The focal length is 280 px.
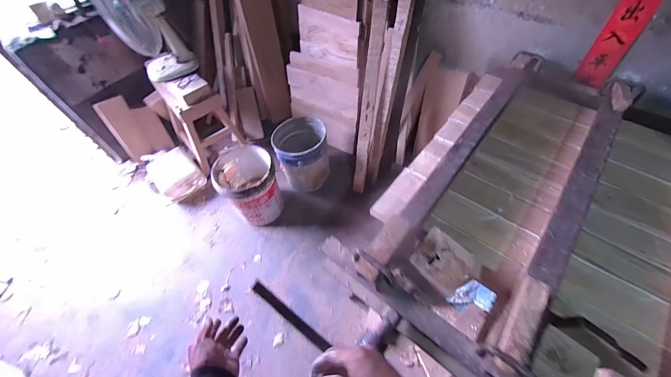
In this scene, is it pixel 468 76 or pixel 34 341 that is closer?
pixel 468 76

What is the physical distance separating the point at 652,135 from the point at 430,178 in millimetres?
921

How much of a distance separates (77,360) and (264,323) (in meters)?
1.003

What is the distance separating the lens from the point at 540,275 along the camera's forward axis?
24.11 inches

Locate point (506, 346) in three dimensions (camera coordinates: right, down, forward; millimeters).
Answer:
(319, 297, 530)

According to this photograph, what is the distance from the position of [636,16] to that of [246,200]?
161.3cm

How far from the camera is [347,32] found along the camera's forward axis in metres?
1.425

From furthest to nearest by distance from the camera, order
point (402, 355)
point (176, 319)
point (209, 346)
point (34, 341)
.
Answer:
point (34, 341) > point (176, 319) > point (402, 355) > point (209, 346)

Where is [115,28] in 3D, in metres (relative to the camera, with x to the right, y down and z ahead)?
(-1.007, -0.731, 1.294)

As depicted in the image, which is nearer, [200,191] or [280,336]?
[280,336]

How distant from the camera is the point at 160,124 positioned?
200.5 cm

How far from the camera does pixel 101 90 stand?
171.7 centimetres

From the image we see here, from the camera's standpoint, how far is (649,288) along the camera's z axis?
2.279 feet

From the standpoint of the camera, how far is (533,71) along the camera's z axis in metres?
1.096

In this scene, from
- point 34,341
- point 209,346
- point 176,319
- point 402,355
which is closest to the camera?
point 209,346

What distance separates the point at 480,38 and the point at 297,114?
1.160m

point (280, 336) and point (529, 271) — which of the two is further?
point (280, 336)

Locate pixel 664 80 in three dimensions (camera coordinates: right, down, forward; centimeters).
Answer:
(110.7, -36.5, 95.3)

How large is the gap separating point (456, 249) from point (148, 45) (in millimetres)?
1684

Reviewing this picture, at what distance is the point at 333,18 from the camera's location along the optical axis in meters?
1.429

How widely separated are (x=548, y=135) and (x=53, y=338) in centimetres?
253.2

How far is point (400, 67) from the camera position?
54.65 inches

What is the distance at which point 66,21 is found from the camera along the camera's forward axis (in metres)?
1.475
